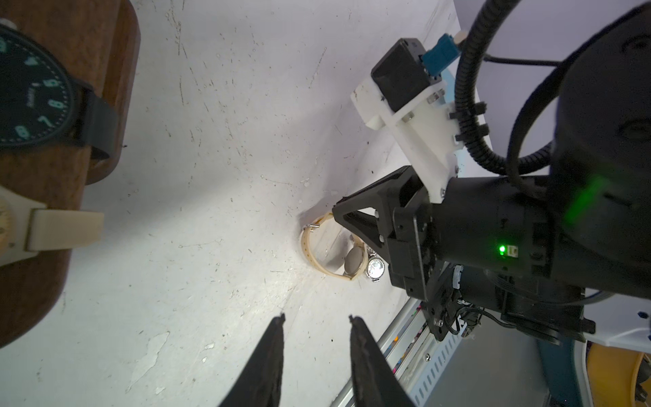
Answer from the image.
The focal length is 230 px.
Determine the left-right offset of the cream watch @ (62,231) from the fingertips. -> left 10.1 centimeters
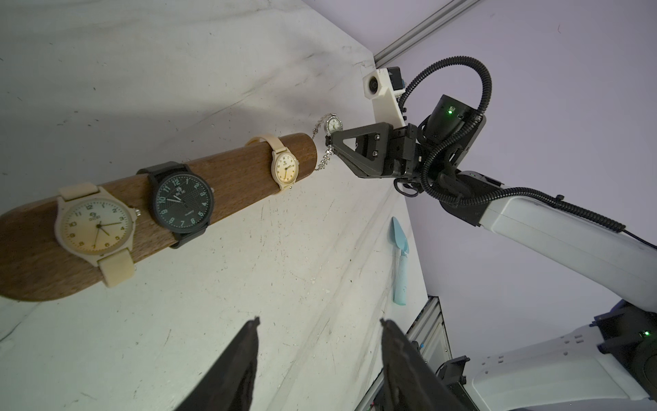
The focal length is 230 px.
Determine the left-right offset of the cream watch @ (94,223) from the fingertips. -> left 12.4 centimeters
